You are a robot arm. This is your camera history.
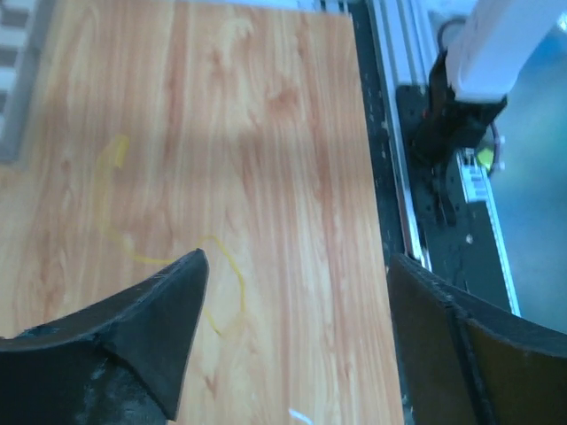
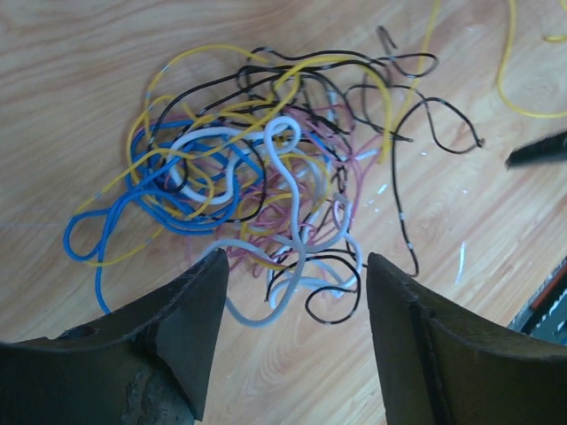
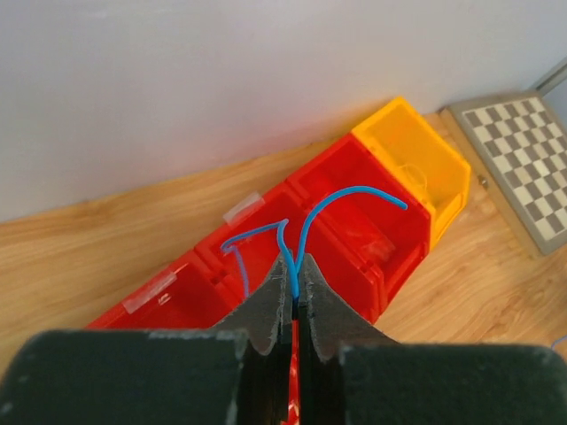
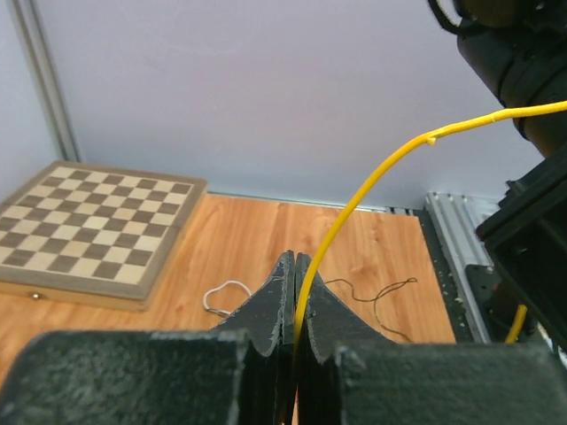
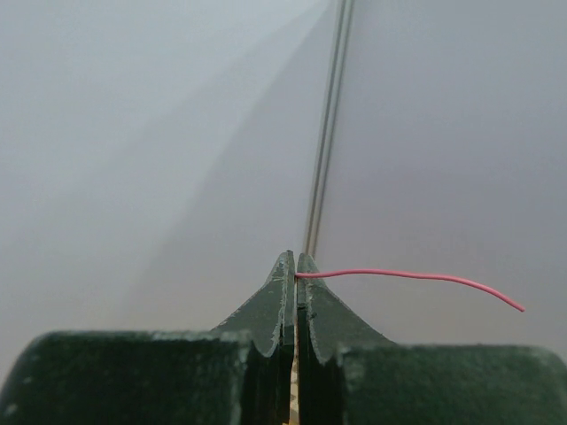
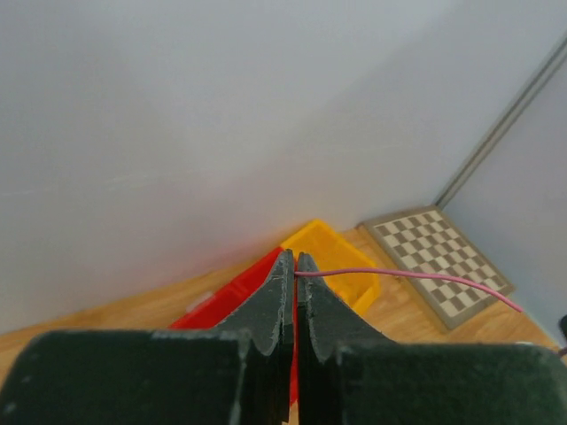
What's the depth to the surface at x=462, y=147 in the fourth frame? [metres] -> about 0.716 meters
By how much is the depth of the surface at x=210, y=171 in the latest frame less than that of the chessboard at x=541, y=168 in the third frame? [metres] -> 0.168 meters
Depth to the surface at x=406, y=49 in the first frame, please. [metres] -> about 0.575 meters
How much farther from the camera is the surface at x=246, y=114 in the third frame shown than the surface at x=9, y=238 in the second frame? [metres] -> 0.250 meters
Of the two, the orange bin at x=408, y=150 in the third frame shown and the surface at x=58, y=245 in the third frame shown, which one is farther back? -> the orange bin at x=408, y=150 in the third frame shown
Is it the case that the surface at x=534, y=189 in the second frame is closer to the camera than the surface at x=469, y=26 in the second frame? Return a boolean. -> false
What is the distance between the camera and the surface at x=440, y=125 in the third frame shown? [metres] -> about 0.653 meters
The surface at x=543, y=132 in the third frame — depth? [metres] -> about 0.710 meters
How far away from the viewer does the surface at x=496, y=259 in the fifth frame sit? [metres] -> about 0.840 meters
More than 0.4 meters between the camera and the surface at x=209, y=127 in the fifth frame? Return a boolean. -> true
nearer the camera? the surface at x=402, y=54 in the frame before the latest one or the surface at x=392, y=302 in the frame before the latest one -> the surface at x=402, y=54 in the frame before the latest one
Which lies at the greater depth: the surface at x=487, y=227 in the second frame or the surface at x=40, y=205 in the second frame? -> the surface at x=487, y=227 in the second frame
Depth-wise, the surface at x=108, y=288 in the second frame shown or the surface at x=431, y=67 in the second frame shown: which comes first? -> the surface at x=108, y=288 in the second frame shown
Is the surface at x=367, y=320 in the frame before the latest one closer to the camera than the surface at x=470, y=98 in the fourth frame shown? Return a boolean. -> false
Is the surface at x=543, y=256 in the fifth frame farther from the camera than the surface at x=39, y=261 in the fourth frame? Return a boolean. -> true
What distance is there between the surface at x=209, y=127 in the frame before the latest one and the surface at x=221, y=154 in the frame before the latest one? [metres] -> about 0.062 meters
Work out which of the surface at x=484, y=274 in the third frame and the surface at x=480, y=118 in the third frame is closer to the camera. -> the surface at x=484, y=274 in the third frame
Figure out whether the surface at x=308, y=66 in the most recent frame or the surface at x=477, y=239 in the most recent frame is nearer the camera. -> the surface at x=308, y=66 in the most recent frame
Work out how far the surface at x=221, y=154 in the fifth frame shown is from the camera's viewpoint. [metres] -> about 0.716 meters
